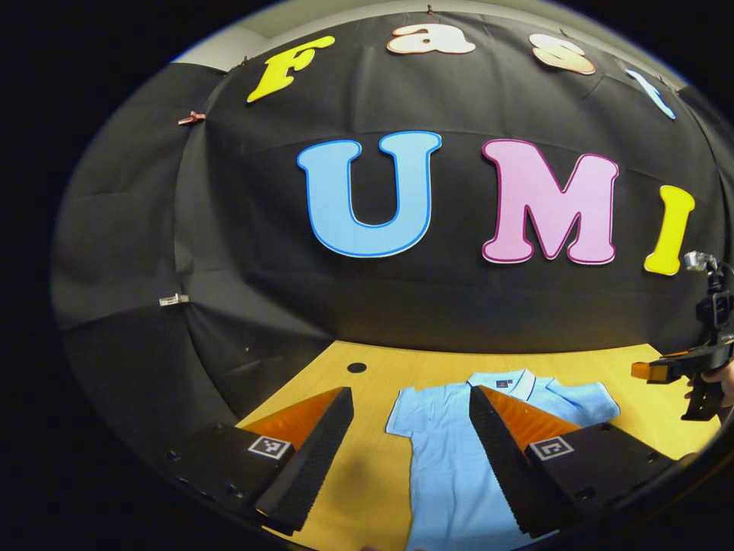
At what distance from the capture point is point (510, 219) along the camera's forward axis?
425 mm

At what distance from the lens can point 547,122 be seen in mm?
317

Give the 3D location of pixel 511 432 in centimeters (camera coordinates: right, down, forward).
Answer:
(6.1, 8.3, 7.3)

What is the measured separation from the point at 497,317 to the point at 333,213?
0.483 meters

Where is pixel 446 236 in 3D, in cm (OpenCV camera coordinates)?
(16.5, -9.6, 48.6)

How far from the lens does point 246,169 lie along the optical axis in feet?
1.893

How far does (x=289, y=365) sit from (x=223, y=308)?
28.8 centimetres

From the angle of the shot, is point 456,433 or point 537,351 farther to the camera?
point 537,351

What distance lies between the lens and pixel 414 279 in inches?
21.67

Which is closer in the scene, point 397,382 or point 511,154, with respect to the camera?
point 511,154

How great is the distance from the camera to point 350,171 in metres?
0.498

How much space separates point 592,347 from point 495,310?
1.245 feet

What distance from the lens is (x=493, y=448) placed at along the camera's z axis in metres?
0.077

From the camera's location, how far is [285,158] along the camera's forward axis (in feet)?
1.748

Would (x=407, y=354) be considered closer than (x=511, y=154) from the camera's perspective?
No

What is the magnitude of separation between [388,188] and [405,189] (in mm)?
39

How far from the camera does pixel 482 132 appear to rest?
1.262 ft

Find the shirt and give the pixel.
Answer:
[453,466]
